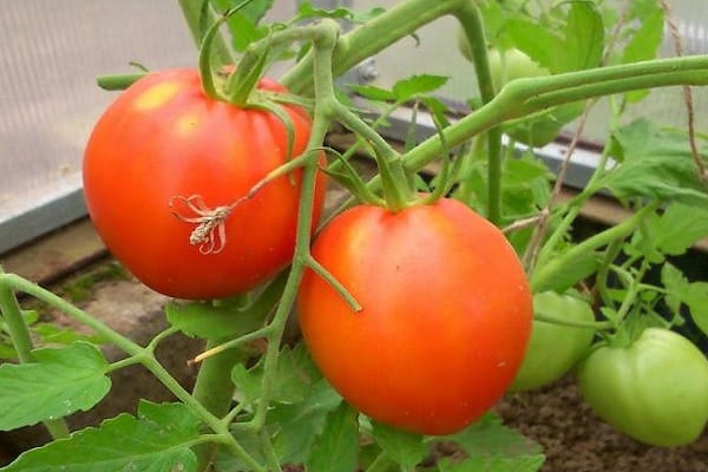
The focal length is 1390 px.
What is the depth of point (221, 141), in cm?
46.0
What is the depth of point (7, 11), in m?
0.97
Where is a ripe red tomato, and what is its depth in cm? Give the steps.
Position in the image: (192, 182)
Opposite edges: (110, 106), (277, 269)
Apparent size = √((277 − 110)² + (269 − 106)²) = 233 px
Real size ≈ 7.9 cm
Distance from the camera = focal length × real size ÷ apparent size = 1390 × 7.9 ÷ 233 = 47.1 cm
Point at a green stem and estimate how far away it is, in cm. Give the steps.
Position in the image: (303, 215)
Opposite edges: (261, 427), (335, 24)
Apparent size = √((335 − 261)² + (427 − 24)²) = 410 px
Real size ≈ 13.6 cm
Distance from the camera = focal length × real size ÷ apparent size = 1390 × 13.6 ÷ 410 = 46.1 cm
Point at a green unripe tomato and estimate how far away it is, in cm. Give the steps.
Position in the image: (555, 340)
Opposite edges: (528, 389), (576, 297)
Apparent size = √((576 − 528)² + (389 − 297)²) = 104 px
Real size ≈ 5.3 cm
Distance from the camera = focal length × real size ÷ apparent size = 1390 × 5.3 ÷ 104 = 70.8 cm
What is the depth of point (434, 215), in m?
0.46
